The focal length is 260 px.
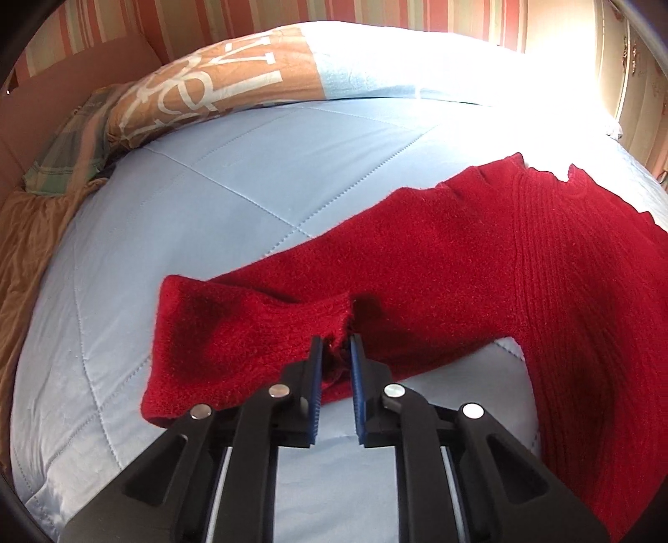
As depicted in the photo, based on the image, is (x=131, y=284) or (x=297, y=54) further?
(x=297, y=54)

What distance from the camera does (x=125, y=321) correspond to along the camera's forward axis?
172mm

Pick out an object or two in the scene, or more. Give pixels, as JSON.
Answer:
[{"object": "tan sheet", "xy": [25, 250]}, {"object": "plaid cloth", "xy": [67, 154]}]

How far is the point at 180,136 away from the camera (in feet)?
1.425

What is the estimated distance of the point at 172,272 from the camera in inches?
7.91

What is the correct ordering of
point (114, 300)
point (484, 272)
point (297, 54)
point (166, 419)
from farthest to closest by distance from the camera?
point (297, 54) > point (114, 300) > point (484, 272) > point (166, 419)

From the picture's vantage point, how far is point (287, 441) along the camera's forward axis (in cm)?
6.2

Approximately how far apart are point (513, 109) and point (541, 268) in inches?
21.42

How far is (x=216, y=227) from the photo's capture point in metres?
0.231

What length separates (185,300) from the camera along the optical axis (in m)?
0.143

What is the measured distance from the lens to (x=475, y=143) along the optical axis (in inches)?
11.70

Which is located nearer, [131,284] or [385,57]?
[131,284]

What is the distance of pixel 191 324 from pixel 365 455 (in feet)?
0.409

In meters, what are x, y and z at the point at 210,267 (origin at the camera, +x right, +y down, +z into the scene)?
(-0.105, -0.006, 0.202)

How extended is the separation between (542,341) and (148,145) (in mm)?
775

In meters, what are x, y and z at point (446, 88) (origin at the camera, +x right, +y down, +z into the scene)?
(0.238, -0.393, 0.401)

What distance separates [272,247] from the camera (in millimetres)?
210

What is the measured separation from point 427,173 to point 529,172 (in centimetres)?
14.4
